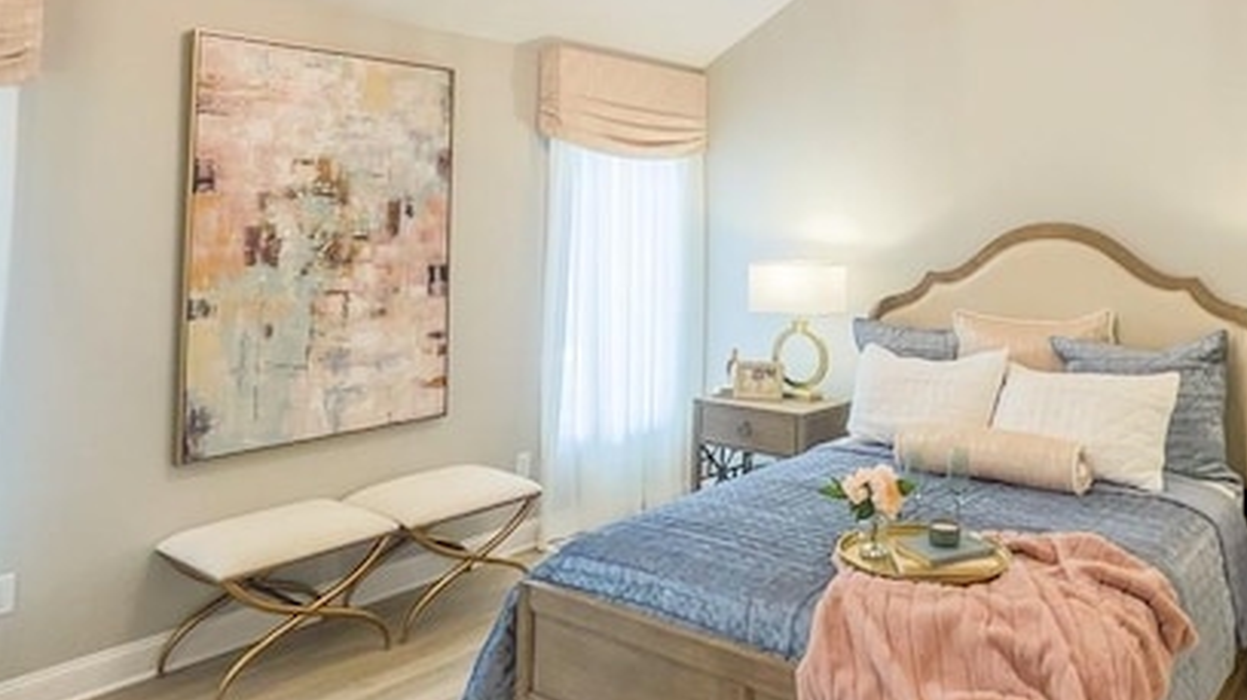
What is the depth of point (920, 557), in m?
1.96
